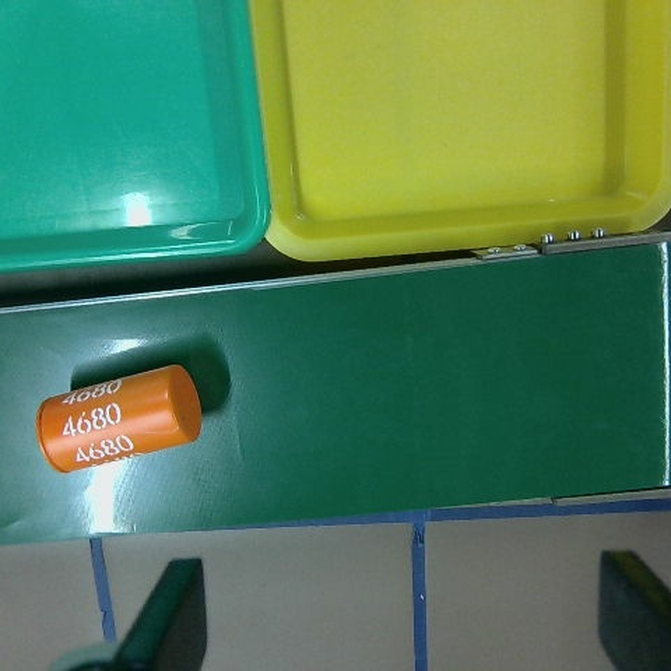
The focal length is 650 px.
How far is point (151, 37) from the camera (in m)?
0.405
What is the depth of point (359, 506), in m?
0.405
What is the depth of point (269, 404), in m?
0.393
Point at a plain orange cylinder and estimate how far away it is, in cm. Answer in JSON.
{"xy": [143, 413], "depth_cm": 36.3}
